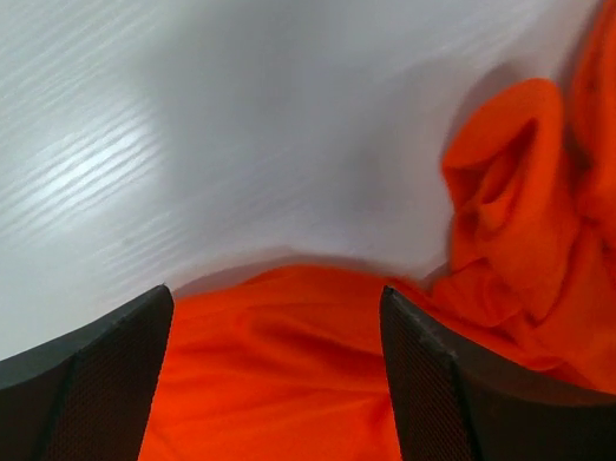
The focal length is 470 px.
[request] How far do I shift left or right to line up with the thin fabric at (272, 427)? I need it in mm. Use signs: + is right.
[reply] -5
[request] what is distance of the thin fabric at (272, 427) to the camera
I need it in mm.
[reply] 264
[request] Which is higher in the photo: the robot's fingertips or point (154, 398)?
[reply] the robot's fingertips
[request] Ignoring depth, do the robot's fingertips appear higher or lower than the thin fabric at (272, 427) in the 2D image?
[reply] higher
